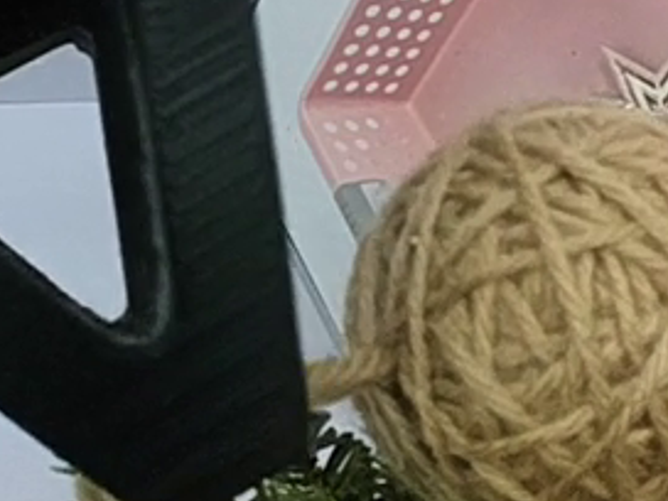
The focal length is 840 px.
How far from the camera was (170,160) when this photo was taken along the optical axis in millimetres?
61

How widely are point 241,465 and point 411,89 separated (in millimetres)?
489

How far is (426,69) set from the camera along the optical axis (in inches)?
20.71

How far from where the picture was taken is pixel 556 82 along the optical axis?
44.4cm

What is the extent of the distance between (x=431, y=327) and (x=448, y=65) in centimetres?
45.0

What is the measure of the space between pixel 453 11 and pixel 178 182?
1.492 feet

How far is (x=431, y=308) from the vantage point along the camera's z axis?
0.084 m

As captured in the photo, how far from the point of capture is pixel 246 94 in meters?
0.063

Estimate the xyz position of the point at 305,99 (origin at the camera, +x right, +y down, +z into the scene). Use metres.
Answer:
(-0.017, -0.092, 0.504)

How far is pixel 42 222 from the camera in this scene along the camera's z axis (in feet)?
2.100

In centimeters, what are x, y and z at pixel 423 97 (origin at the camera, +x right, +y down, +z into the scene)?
(5.9, -9.8, 53.5)

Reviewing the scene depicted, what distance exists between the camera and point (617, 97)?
410mm

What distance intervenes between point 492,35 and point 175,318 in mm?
447

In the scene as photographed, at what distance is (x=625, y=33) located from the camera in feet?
1.314

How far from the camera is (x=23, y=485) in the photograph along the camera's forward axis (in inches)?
19.73

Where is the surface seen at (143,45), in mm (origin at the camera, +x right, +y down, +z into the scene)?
(-14, -15, 59)

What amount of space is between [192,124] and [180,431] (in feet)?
0.079

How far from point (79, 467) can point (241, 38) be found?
0.118ft
